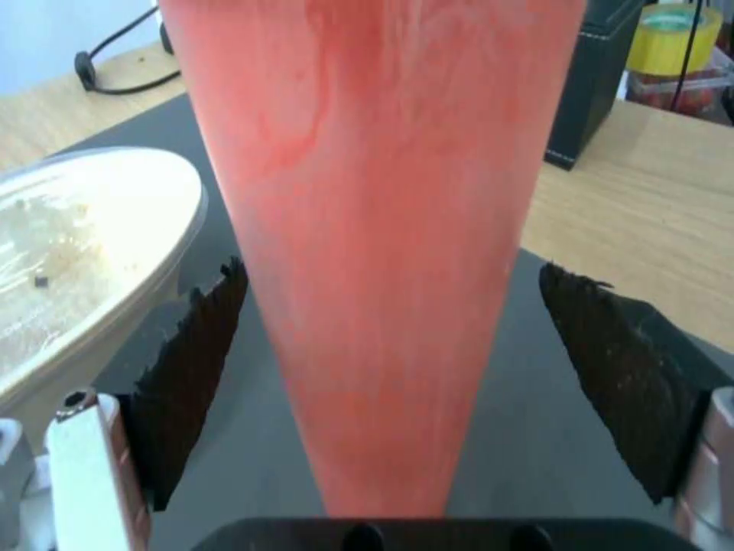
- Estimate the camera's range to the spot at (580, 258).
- Approximately 26.9 centimeters
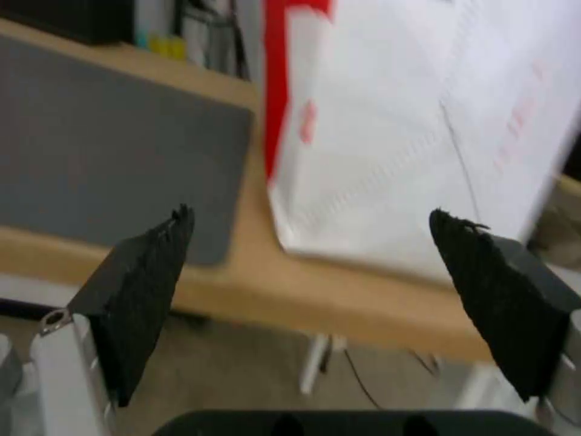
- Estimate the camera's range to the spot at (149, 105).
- Approximately 43.1 centimeters
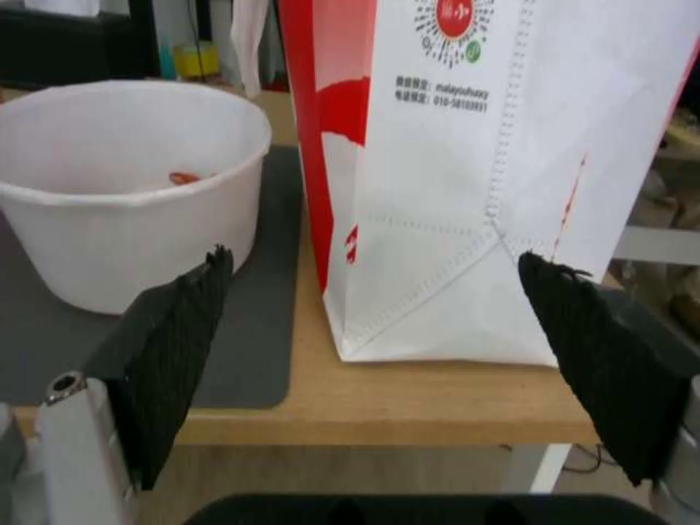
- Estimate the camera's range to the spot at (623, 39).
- Approximately 20.1 centimeters
